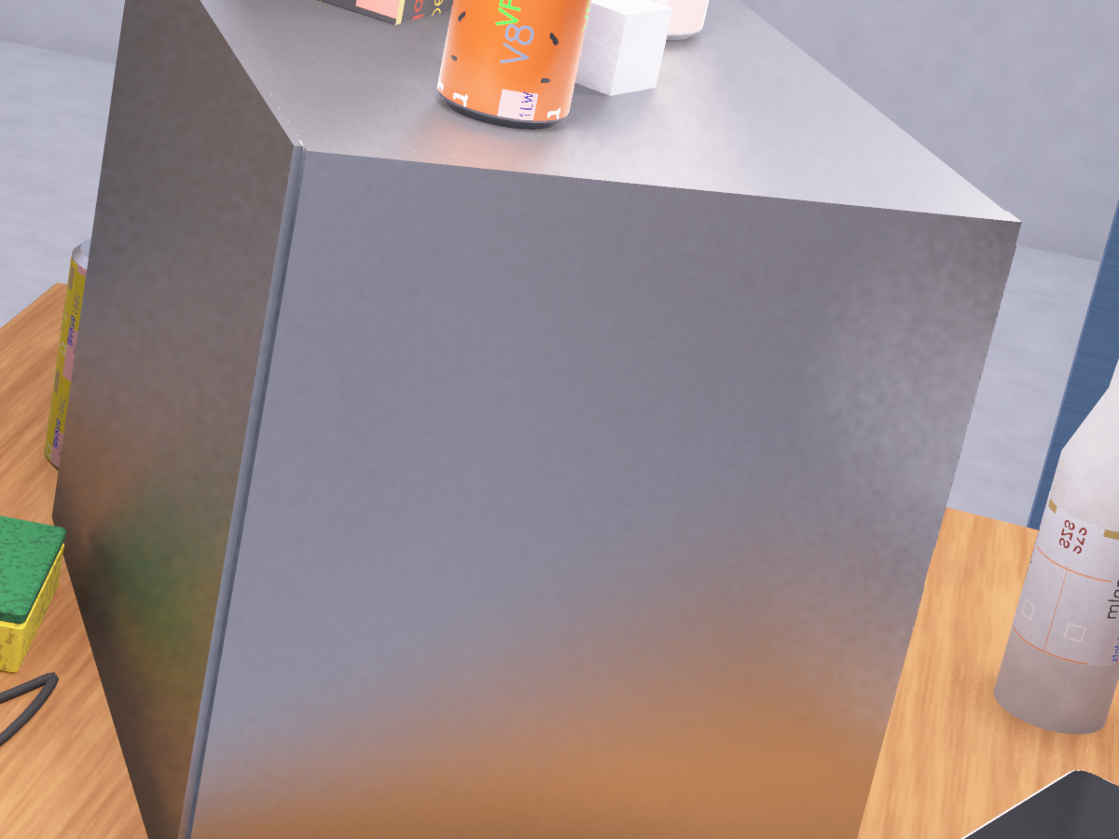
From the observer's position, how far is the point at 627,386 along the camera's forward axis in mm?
1086

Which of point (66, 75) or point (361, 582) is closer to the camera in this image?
point (361, 582)

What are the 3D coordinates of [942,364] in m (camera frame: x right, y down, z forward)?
(0.154, -0.022, 1.124)

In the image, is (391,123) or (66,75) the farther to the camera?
(66,75)

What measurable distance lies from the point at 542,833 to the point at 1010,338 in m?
3.205

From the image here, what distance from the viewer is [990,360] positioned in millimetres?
4160

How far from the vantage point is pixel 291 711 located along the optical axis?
1.101 m

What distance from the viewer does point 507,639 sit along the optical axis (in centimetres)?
111.7

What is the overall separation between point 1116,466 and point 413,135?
48.9 centimetres

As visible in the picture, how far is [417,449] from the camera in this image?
1070mm

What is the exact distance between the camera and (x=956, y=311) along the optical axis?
1115 mm

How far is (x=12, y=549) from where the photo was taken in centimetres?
132.3

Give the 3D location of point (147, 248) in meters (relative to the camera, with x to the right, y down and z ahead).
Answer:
(-0.184, -0.077, 1.251)

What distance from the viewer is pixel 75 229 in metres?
3.901

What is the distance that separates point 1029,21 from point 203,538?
3.704 metres

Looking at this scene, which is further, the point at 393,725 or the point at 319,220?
the point at 393,725

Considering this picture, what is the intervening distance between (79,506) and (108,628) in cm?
10.7

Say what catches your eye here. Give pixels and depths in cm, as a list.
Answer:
- cube [623,46]: 116.0 cm
